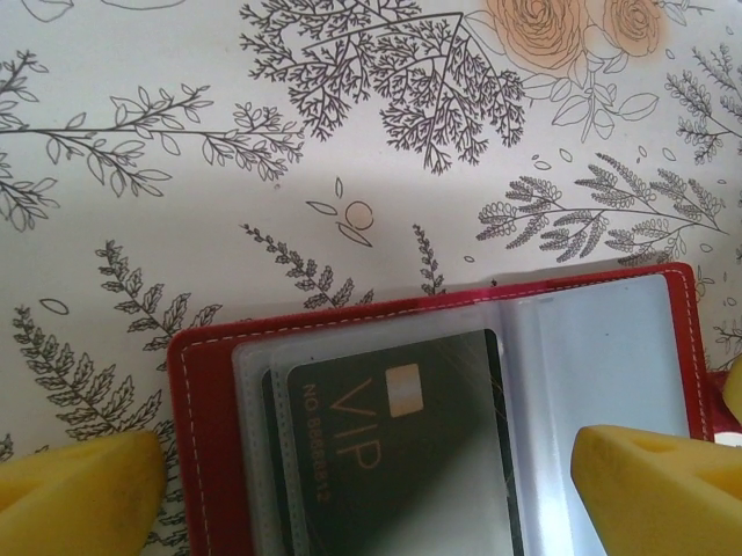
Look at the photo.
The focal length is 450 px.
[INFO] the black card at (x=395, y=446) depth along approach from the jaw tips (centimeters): 0.6
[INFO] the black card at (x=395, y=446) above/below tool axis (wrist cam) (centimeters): down: 0.7
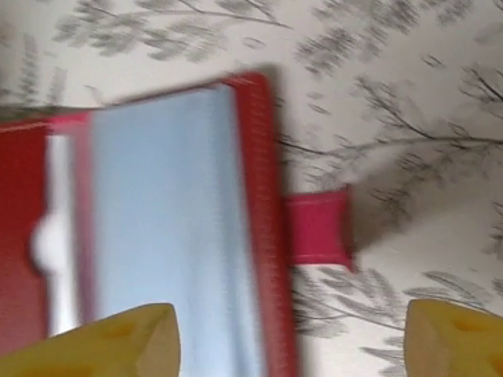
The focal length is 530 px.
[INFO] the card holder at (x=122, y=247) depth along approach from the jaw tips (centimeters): 8.6
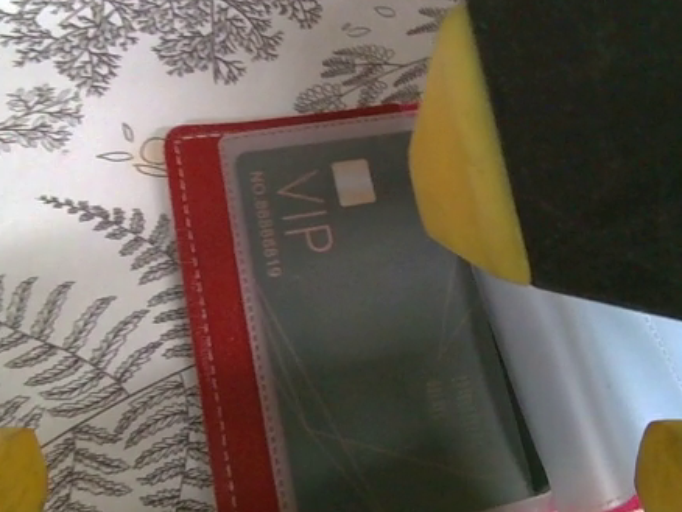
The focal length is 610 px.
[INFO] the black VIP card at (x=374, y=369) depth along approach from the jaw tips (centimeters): 3.9
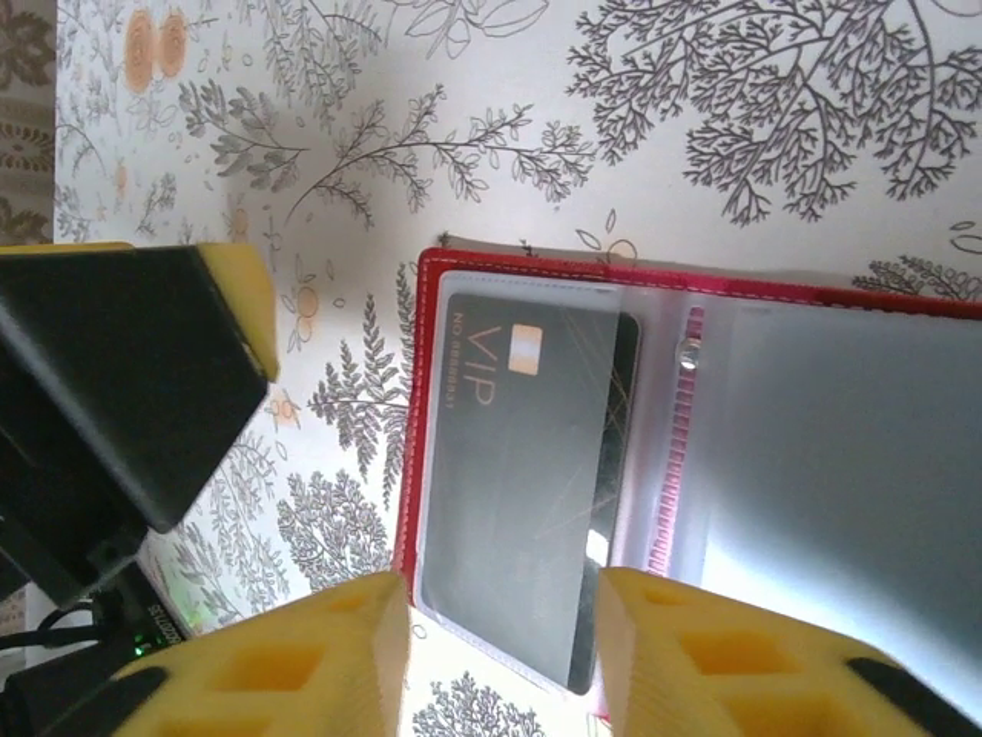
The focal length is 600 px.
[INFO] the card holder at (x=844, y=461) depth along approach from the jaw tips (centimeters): 1.9
